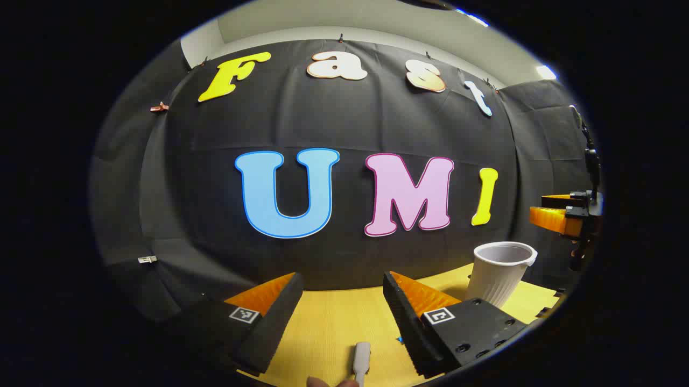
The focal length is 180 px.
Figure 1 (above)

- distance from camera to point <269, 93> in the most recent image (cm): 39.3
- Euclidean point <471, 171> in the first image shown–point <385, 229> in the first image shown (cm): 40.7
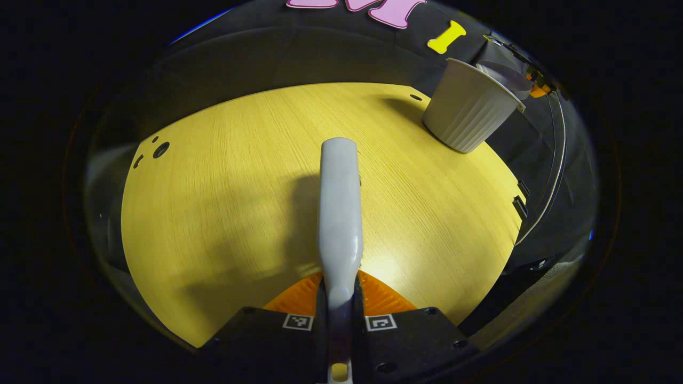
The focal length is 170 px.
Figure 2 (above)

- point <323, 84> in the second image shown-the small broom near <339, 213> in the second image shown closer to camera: small broom near <339, 213> in the second image shown
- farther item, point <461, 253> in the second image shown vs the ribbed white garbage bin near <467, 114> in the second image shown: ribbed white garbage bin near <467, 114> in the second image shown
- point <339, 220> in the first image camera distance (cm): 45.4
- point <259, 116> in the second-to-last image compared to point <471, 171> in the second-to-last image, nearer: point <259, 116> in the second-to-last image
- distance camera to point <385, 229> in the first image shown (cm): 47.6
